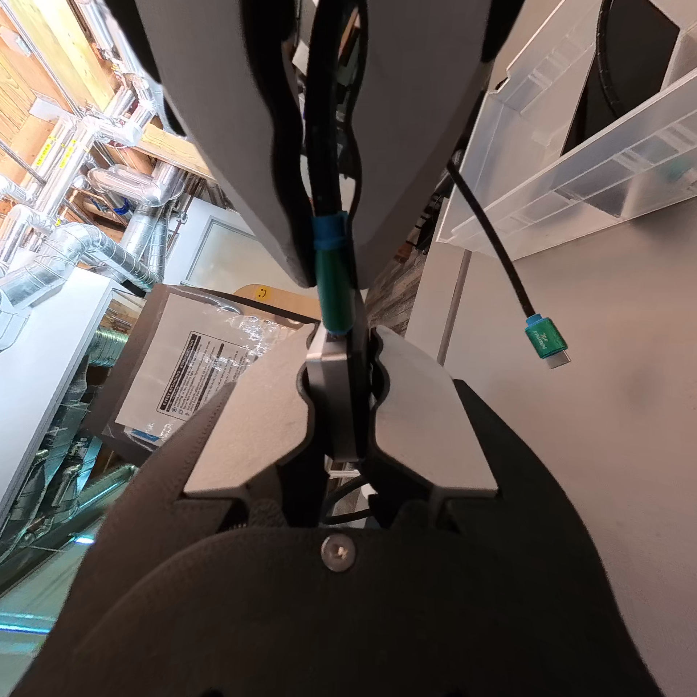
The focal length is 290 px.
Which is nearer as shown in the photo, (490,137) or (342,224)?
(342,224)

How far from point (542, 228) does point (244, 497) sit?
0.349 metres

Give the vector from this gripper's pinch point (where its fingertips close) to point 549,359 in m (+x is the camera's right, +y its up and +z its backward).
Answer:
(0.144, -0.016, -0.064)

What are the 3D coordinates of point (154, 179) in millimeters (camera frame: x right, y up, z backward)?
(-1856, 1613, -2797)

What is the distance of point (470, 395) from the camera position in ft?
0.293

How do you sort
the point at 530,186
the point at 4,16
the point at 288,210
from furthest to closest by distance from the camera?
the point at 4,16, the point at 530,186, the point at 288,210

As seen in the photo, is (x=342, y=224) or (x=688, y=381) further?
(x=688, y=381)

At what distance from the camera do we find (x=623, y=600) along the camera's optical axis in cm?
17.4

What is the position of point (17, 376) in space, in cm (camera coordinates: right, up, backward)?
(-244.8, -21.1, -216.1)

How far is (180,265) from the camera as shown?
373.8cm

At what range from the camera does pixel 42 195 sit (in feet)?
7.017

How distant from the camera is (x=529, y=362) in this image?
0.978ft

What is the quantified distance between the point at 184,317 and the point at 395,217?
0.461 meters

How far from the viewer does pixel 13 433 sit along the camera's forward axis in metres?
2.117

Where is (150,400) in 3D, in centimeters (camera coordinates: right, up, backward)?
(-29.1, -7.6, -42.9)

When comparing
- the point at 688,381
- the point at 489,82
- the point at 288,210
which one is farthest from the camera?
the point at 489,82

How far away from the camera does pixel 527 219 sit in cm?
28.2

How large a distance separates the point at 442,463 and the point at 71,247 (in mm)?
3082

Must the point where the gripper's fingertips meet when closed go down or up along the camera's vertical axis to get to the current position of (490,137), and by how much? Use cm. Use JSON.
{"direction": "up", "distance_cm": 26.5}

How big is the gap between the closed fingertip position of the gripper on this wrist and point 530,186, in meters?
0.213

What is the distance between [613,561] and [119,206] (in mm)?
4171

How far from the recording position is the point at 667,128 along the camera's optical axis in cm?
16.7

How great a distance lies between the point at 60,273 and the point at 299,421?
303.4cm

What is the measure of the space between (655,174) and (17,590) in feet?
18.140

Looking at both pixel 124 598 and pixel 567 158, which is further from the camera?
pixel 567 158

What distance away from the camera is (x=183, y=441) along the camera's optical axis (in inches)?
2.87

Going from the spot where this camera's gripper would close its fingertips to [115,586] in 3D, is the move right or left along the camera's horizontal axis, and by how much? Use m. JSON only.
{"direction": "left", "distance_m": 0.038}
